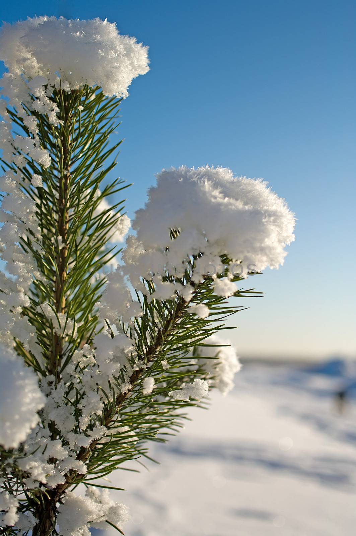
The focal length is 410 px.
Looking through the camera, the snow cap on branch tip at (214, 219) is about 23 cm away.
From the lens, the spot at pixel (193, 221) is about 24 cm away.
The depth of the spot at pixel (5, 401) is 19 cm.
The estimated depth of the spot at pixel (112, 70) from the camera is 32 cm.
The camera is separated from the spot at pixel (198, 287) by 30 cm.
